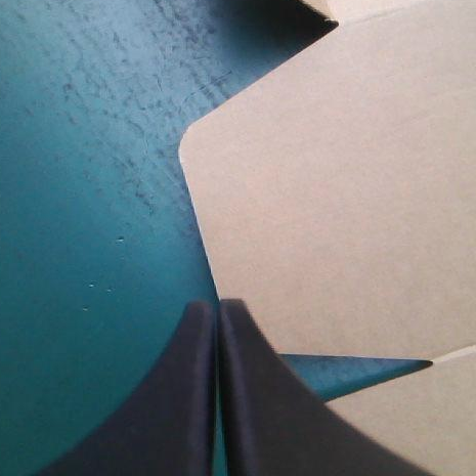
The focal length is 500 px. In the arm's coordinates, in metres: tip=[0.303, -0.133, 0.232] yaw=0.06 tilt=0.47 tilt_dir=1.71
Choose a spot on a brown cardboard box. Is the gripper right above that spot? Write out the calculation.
Brown cardboard box: at (364, 184)
Going straight down, the gripper lands at: (225, 292)
Offset right in the image ≈ 0.078 m
Offset up in the image ≈ 0.056 m
Image right, in the arm's axes = (cos(yaw), sin(yaw)) = (cos(0.06), sin(0.06)) = (0.998, 0.060)
Image up, in the arm's axes = (-sin(yaw), cos(yaw)) = (-0.060, 0.998)
Move = offset right × image right + offset up × image up = 0.078 × (0.998, 0.060) + 0.056 × (-0.060, 0.998) = (0.074, 0.061) m
Goal = tip + move = (0.303, -0.133) + (0.074, 0.061) = (0.377, -0.072) m
Length of the move = √(0.074² + 0.061²) = 0.096 m
Lined up (within 0.02 m)? 0.096 ≥ 0.02, so no
